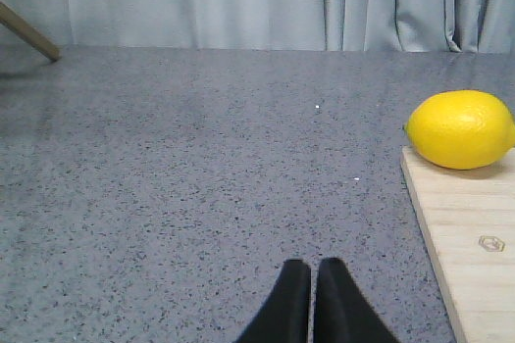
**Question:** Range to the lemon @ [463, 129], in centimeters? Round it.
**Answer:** 38

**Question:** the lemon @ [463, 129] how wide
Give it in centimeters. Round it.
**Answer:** 8

